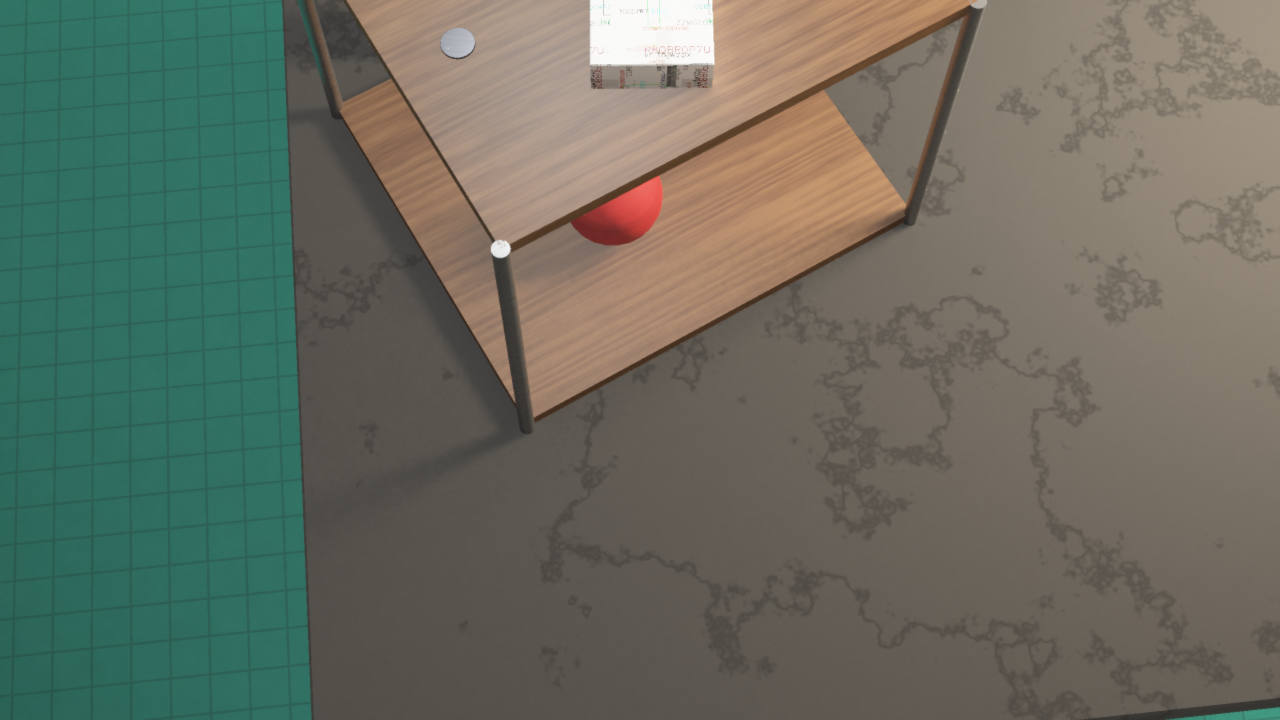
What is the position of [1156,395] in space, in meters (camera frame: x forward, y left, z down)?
(1.404, -0.394, 0.027)

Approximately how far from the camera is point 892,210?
4.754ft

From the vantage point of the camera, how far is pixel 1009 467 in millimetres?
1381

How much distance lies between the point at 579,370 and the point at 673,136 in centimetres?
30.7

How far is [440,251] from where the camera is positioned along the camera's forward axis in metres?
1.433

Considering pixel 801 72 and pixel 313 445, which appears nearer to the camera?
pixel 801 72

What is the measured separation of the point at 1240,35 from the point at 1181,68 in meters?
0.061

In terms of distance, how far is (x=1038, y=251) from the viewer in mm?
1450

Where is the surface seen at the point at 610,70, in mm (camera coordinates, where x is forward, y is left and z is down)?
(1126, 18, -177)

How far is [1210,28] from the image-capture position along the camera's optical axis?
152.8 cm

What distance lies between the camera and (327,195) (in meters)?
1.465

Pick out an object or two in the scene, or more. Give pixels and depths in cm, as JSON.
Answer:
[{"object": "coin", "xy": [457, 43], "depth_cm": 115.6}]

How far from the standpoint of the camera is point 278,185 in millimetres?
2464

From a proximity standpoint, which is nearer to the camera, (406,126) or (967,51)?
(967,51)

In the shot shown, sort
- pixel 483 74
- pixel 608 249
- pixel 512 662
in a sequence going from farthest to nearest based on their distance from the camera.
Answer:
pixel 608 249, pixel 512 662, pixel 483 74

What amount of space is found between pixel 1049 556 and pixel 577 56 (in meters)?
0.518

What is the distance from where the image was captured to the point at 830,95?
1502mm

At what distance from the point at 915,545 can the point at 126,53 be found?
159.5 cm
